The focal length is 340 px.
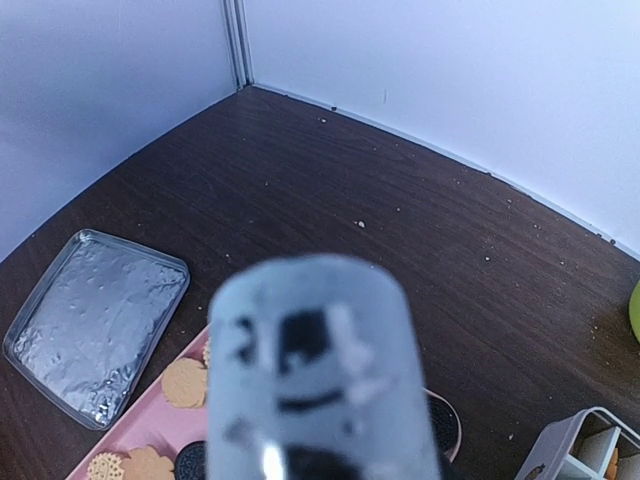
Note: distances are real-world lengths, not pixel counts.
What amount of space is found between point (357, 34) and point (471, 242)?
0.329 metres

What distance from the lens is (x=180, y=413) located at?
0.745ft

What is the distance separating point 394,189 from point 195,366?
284 millimetres

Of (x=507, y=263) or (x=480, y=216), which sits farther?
(x=480, y=216)

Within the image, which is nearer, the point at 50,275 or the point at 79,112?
the point at 50,275

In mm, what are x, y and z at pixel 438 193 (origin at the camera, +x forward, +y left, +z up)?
(385, -134, 52)

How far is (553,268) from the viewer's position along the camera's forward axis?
0.312 metres

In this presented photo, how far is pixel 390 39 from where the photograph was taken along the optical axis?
0.403m

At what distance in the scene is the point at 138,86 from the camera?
1.500 feet

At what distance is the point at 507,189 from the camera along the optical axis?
39.1 centimetres

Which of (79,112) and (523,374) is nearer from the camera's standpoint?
(523,374)

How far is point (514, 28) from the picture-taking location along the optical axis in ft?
0.961

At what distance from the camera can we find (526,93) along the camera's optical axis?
0.335m

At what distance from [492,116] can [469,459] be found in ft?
1.275

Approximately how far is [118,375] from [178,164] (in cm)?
29.2

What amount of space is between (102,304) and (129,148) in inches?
12.56

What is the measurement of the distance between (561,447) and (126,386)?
34.1 centimetres

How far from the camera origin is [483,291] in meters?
0.299

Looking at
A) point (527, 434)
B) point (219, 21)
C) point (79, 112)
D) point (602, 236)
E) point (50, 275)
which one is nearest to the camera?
point (527, 434)

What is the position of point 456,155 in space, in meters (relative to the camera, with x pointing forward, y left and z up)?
(0.460, -0.192, 0.119)

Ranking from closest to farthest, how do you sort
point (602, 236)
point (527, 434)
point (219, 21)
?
point (527, 434), point (602, 236), point (219, 21)

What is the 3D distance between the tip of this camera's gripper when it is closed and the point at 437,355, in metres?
0.197

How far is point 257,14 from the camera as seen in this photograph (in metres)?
0.504

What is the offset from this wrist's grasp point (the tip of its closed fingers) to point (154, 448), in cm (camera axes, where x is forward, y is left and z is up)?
(10.5, 12.9, -10.3)

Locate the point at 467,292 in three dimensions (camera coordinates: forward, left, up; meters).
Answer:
(0.299, -0.135, -0.052)

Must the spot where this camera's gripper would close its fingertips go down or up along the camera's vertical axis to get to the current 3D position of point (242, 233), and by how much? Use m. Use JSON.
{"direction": "up", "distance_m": 0.059}

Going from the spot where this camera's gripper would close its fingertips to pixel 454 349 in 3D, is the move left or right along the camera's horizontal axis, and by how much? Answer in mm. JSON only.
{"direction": "right", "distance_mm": 108}
